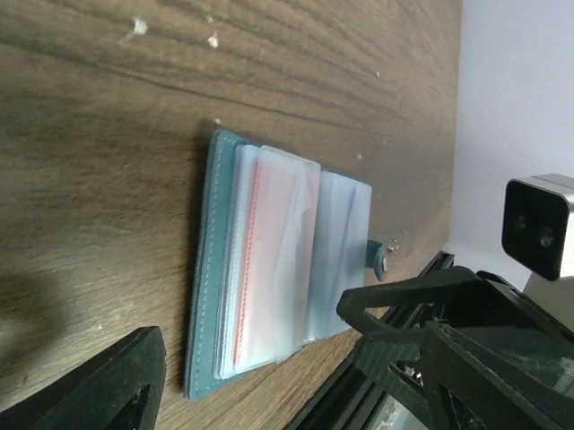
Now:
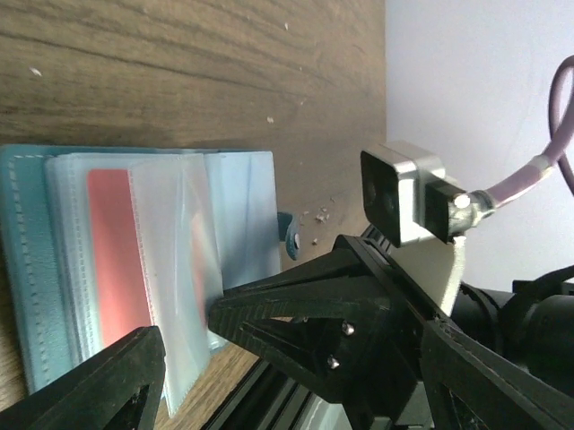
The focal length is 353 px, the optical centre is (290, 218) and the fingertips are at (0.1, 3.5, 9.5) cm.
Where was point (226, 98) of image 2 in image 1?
[329, 138]
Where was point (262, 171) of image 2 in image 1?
[362, 199]
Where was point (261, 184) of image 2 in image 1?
[360, 209]
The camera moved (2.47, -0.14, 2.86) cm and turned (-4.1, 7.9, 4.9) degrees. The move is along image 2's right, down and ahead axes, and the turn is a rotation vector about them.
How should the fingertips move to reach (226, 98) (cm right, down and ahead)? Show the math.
Same point in image 1: (329, 138)
Lens distortion: small
Without the rotation = (329, 138) rotated by (4.1, -7.9, -4.9) degrees = (272, 110)
Parallax in x = 272 - 226 = 46 px
Pixels from centre = 272 - 290 = -18 px
Depth = (focal length × move right - pixels from centre × move ahead) / parallax = (353 × 2.47 - (-18) × 2.86) / 46 = (871.91 - (-51.48)) / 46 = 923.39 / 46 = 20.1 cm
Right of the camera = (x - centre x) × depth / focal length = (226 - 290) × 20.1 / 353 = -3.6 cm
Down from the camera = (y - centre y) × depth / focal length = (98 - 218) × 20.1 / 353 = -6.8 cm
Offset = (right, down, depth) - fingertips = (-3.6, -6.8, 20.1) - (0.1, 3.5, 9.5) = (-3.7, -10.3, 10.6) cm
If I closed now, would that point be between the fingertips? no
